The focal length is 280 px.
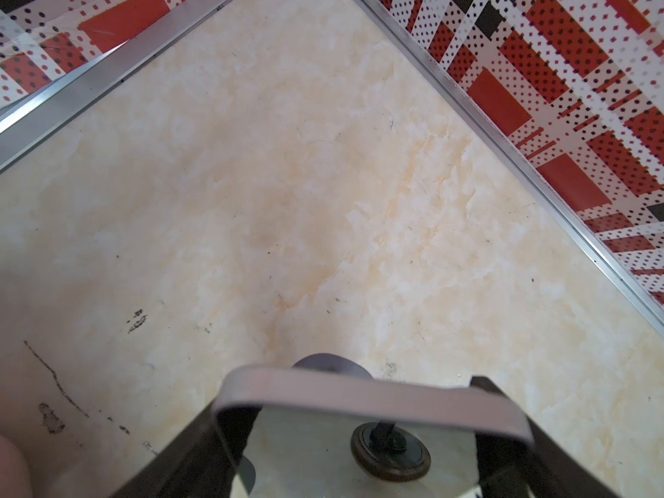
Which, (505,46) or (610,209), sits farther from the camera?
(610,209)

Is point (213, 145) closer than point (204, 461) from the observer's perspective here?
No

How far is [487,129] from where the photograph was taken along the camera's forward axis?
296 millimetres

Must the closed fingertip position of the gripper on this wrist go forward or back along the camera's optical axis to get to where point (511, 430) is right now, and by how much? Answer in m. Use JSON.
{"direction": "back", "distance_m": 0.044}

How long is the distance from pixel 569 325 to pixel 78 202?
40.8 cm

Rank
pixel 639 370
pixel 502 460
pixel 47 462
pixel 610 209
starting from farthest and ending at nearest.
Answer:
pixel 610 209, pixel 639 370, pixel 47 462, pixel 502 460

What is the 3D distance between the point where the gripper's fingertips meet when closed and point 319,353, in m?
0.127

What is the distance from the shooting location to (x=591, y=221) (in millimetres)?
286

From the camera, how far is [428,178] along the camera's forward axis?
9.32 inches

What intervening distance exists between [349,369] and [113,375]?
0.166m

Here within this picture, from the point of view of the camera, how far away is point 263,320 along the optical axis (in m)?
0.219

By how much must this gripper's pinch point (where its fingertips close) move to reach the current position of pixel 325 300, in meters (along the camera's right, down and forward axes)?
(-0.012, -0.010, 0.127)

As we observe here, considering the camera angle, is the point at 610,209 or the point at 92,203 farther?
the point at 610,209

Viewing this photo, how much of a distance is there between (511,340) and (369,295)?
128 millimetres

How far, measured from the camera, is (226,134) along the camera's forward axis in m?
0.233

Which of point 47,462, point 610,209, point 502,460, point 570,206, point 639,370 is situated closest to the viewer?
point 502,460

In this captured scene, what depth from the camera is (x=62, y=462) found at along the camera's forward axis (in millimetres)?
205

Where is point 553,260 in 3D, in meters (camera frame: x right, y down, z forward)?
(0.202, 0.010, 0.234)

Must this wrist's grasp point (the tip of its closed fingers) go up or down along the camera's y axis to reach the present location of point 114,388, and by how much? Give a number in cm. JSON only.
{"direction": "down", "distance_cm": 4.2}

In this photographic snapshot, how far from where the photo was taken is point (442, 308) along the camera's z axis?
0.740 ft

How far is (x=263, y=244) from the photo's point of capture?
0.738ft

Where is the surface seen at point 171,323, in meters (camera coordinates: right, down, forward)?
(-0.116, 0.051, 0.216)

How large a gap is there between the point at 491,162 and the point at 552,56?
0.293 ft

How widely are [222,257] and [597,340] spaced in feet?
1.079

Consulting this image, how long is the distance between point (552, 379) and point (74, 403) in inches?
14.33

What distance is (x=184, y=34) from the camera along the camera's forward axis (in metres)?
0.249

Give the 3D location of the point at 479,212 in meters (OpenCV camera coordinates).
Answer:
(0.132, -0.031, 0.236)
